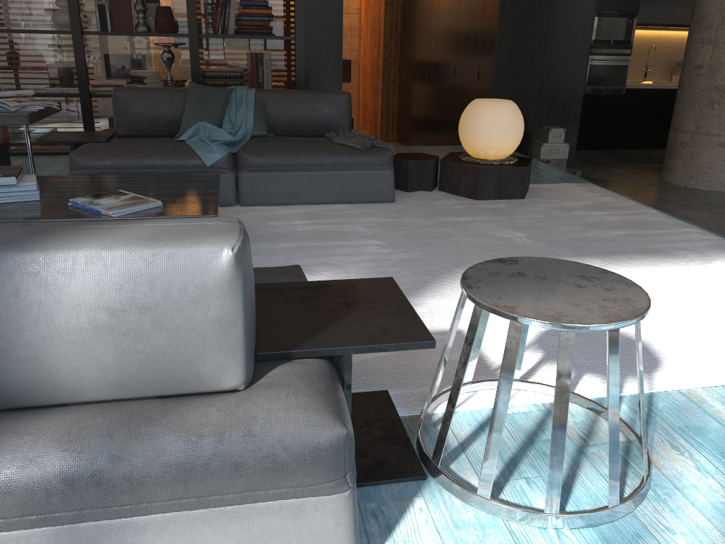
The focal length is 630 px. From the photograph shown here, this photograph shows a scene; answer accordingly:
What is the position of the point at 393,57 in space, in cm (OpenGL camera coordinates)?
(46, 323, -944)

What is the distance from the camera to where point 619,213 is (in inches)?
162

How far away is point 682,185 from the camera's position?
283 inches

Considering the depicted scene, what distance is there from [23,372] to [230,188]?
2963 millimetres

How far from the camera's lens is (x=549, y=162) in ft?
19.6

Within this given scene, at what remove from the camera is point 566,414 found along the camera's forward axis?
4.56 ft

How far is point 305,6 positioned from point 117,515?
5216 millimetres

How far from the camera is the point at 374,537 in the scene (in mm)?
1399

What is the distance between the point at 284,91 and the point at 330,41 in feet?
4.83

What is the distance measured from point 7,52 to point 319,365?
229 inches

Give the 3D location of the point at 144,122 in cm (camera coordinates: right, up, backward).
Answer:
(-149, 102, -430)

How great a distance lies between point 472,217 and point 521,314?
8.57 ft

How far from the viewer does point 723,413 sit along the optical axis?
1.91 meters

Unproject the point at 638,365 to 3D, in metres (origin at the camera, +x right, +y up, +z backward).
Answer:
(0.64, -0.22, -1.46)

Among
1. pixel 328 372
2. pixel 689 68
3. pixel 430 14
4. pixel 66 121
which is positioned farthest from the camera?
pixel 430 14

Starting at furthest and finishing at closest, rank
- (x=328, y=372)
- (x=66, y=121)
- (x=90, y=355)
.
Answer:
1. (x=66, y=121)
2. (x=328, y=372)
3. (x=90, y=355)

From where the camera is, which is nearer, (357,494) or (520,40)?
(357,494)

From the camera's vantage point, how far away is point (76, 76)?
5.68 metres

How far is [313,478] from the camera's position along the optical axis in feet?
3.82

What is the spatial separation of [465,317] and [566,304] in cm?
107

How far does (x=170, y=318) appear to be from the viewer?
116 centimetres

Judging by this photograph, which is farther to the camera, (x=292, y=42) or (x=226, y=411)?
(x=292, y=42)

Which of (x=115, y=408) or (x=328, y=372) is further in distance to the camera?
(x=328, y=372)
